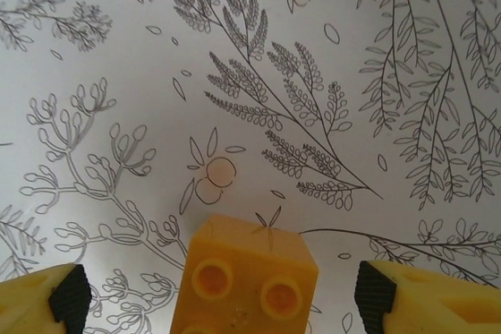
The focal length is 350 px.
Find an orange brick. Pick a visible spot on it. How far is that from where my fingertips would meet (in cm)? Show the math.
Where the fingertips would meet: at (223, 278), depth: about 9.3 cm
Orange brick: at (239, 303), depth: about 8.6 cm
Forward = object depth - fingertip depth = 8.6 - 9.3 = -0.7 cm
Right of the fingertips: about 0.4 cm
Down from the fingertips: about 0.3 cm
Straight-line distance = sqrt(forward^2 + right^2 + down^2) = sqrt((-0.7)^2 + 0.4^2 + 0.3^2) = 0.9 cm
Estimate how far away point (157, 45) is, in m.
0.128
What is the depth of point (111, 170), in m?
0.128
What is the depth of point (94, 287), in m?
0.127
